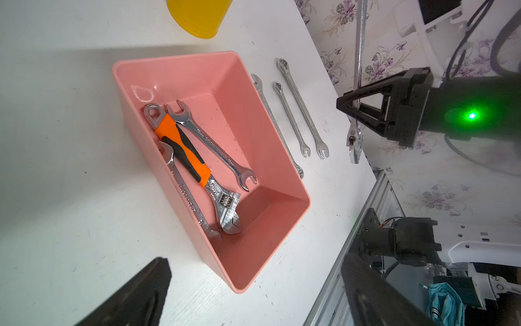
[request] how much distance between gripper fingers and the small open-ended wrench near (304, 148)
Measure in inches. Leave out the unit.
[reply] 14
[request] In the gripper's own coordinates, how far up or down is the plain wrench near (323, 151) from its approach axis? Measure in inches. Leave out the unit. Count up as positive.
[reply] -4
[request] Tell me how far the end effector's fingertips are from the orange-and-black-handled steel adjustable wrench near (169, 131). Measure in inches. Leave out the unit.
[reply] 8
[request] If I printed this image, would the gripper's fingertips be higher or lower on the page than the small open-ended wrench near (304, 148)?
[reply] lower
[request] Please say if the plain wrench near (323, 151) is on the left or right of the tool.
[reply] right
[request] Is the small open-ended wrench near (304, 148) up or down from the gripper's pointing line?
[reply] down
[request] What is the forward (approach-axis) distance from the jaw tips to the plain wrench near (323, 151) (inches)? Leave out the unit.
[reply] 15
